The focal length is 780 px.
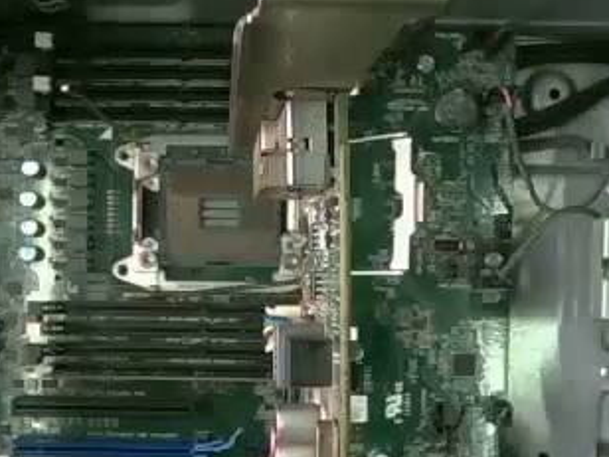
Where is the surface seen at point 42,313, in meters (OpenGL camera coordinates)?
(-0.126, -0.041, -0.366)

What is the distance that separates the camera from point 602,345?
0.40 metres

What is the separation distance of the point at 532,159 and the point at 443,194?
0.178 ft

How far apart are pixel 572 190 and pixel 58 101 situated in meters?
0.26

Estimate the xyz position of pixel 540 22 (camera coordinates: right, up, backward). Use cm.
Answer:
(11.2, 9.6, -39.3)

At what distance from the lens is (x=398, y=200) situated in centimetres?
38.7

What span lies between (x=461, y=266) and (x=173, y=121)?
156 mm

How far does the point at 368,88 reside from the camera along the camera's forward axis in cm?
39.0

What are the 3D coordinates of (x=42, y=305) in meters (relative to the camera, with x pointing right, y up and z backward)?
(-0.126, -0.037, -0.366)

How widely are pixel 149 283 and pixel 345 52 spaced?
10.81 inches

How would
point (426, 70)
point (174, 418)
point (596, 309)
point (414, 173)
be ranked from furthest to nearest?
point (426, 70), point (174, 418), point (414, 173), point (596, 309)

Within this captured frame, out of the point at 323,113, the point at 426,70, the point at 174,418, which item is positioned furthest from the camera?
the point at 426,70

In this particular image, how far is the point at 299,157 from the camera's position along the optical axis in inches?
5.22

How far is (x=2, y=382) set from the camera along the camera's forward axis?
1.202 feet

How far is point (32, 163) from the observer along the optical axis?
370 millimetres

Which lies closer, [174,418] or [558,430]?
[174,418]

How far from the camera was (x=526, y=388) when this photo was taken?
1.304 ft

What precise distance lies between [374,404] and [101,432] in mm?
135

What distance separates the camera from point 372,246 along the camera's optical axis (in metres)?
0.39

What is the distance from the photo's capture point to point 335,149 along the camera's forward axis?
0.13 meters

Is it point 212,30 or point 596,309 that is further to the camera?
point 212,30

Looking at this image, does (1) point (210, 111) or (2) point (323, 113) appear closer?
(2) point (323, 113)
